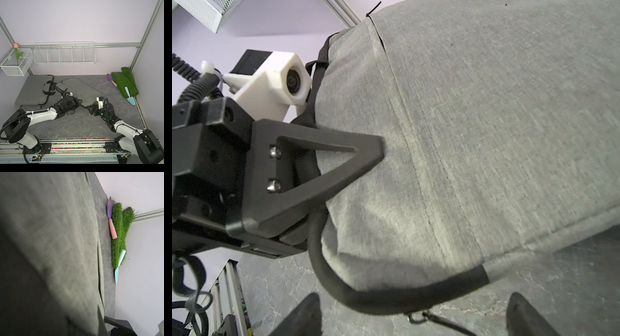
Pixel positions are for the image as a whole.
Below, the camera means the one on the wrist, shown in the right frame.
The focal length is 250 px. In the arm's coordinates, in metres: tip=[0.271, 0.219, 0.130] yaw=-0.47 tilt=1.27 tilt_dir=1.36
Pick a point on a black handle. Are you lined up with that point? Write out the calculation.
Black handle: at (400, 297)
Where the gripper would land if it went straight down: (412, 311)
Gap right in the image ≈ -0.005 m
Gap up in the image ≈ 0.004 m
Image right, in the arm's axes = (cos(yaw), sin(yaw)) = (cos(-0.47), sin(-0.47)) = (0.892, -0.453)
Image up, in the arm's axes = (-sin(yaw), cos(yaw)) = (0.453, 0.892)
Move = gap right × image right + gap up × image up = -0.005 × (0.892, -0.453) + 0.004 × (0.453, 0.892) = (-0.003, 0.006) m
New position = tip + move = (0.271, 0.219) + (-0.003, 0.006) = (0.268, 0.225) m
Distance to move = √((-0.003)² + 0.006²) = 0.007 m
Lined up (within 0.02 m)? 0.007 < 0.02, so yes
